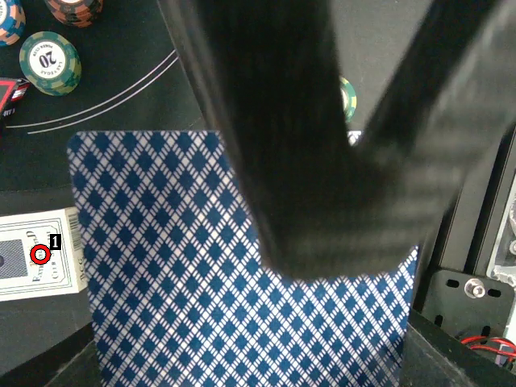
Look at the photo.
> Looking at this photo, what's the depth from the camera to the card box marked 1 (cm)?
23.5 centimeters
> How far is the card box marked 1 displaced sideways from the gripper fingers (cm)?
16.6 centimeters left
